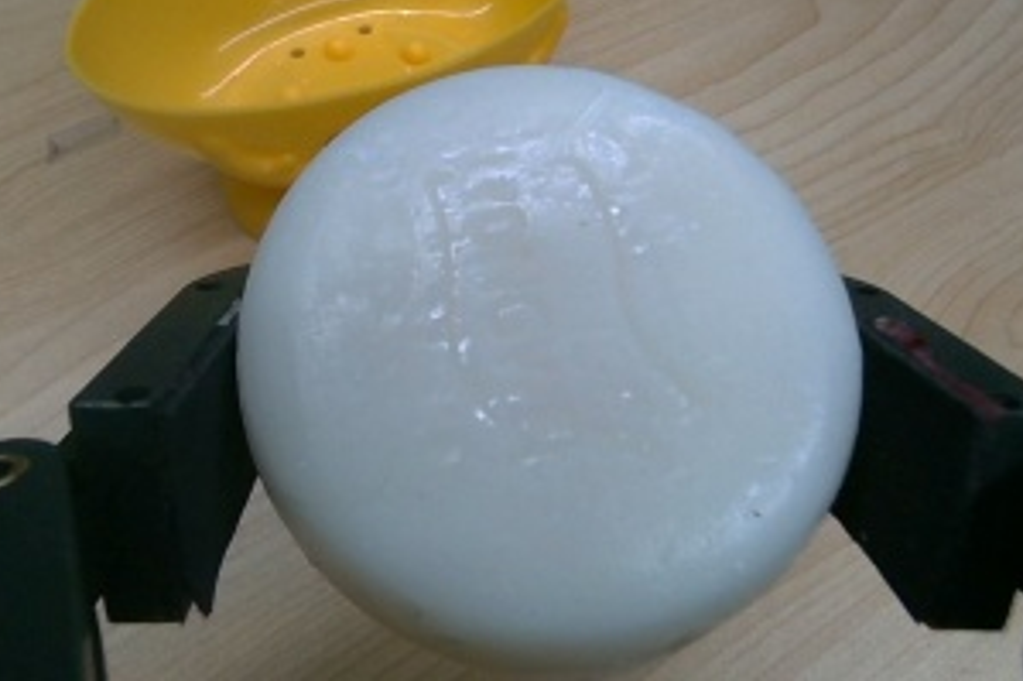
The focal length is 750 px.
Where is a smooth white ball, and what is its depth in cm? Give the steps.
Location: (549, 347)
Edges: (327, 151), (763, 586)
Apparent size = sqrt((763 - 327)^2 + (586 - 151)^2) = 616 px
True size: about 5.5 cm
Distance = focal length * true size / apparent size = 750 * 5.5 / 616 = 6.7 cm
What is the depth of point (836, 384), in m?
0.066
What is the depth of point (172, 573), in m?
0.068
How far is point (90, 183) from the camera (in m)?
0.205
